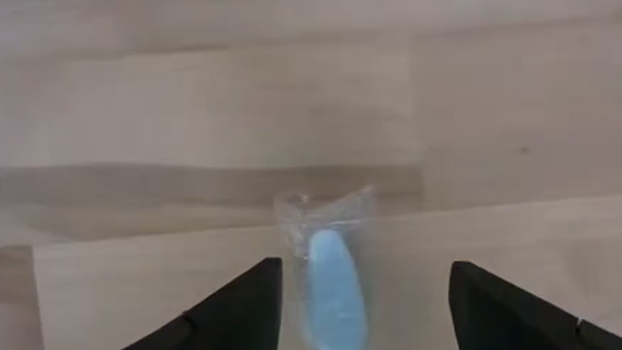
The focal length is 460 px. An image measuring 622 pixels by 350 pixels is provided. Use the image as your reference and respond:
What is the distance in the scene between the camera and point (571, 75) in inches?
4.86

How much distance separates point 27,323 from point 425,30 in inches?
5.20

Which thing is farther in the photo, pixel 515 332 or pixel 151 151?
pixel 151 151

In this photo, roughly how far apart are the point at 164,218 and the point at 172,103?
30 millimetres

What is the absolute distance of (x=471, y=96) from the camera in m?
0.123

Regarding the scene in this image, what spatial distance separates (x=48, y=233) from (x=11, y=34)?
2.06 inches

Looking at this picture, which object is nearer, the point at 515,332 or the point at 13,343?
the point at 515,332

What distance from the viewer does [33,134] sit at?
121 mm

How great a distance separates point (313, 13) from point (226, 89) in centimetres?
3.0

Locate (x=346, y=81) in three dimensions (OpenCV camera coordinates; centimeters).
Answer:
(0.9, -2.5, 12.3)

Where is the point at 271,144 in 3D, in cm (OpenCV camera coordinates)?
(-1.0, -0.8, 12.2)

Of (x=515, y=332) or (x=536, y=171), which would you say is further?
(x=536, y=171)

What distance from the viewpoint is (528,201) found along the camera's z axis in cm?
12.4

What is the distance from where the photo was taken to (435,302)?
123 mm

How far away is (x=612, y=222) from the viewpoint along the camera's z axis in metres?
0.124

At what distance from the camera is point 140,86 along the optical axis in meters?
0.122

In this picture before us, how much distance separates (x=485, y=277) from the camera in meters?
0.093

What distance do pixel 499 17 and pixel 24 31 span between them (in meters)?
0.125

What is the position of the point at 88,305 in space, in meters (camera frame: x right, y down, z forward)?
(-0.060, 0.035, 0.122)

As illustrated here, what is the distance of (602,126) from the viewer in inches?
4.87

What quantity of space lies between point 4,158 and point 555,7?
0.152 m
